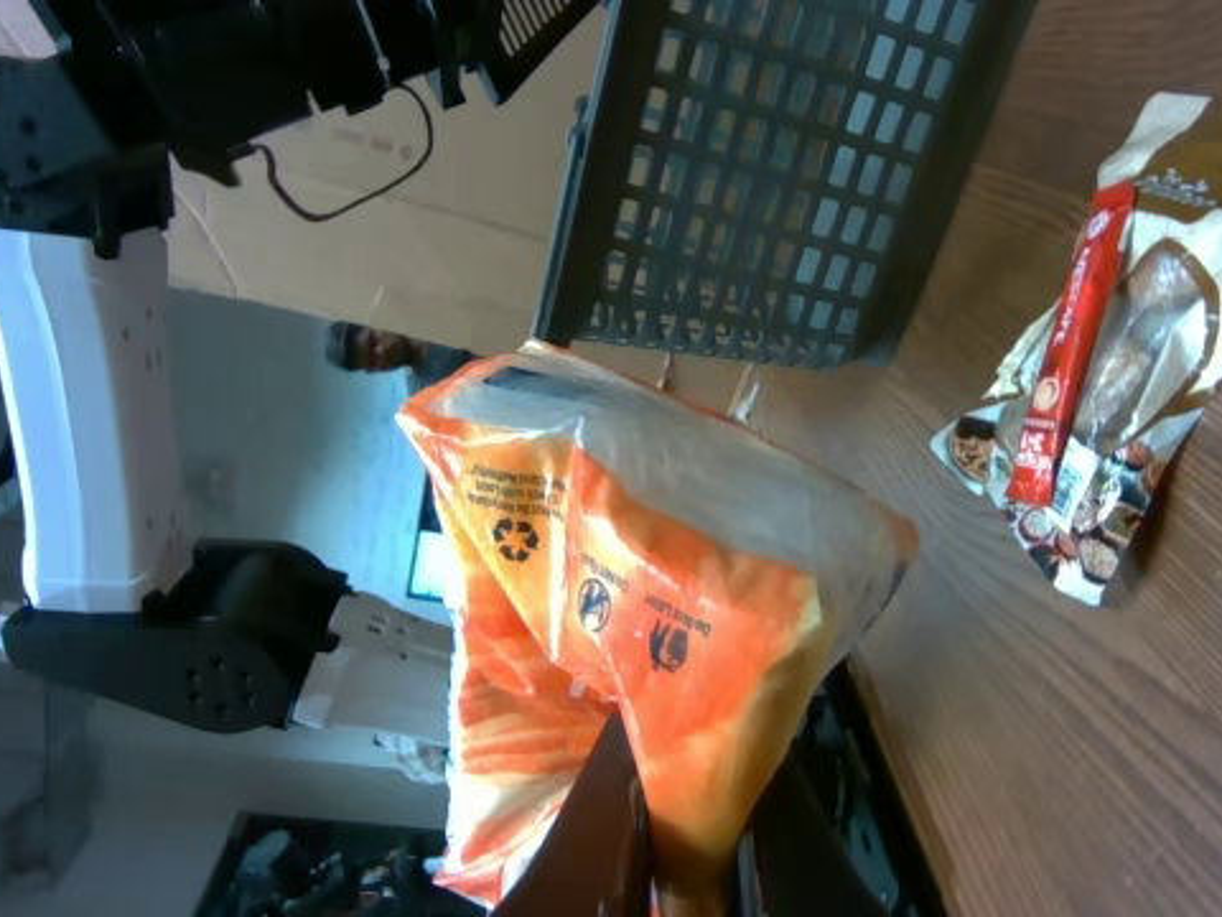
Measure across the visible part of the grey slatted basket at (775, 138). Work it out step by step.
Actual span ~ 28.1 cm
Opposite edges: (572, 151), (960, 187)
Apparent span = sqrt((960 - 572)**2 + (187 - 151)**2) = 390 px
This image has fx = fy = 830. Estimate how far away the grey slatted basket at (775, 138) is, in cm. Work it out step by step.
Depth = focal length * actual span / apparent span = 830 * 28.1 / 390 = 59.8 cm
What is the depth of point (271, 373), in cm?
369.7
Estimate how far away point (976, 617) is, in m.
0.480
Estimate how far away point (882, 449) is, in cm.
64.5
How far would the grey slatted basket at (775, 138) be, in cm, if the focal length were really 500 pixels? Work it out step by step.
Depth = focal length * actual span / apparent span = 500 * 28.1 / 390 = 36.0 cm
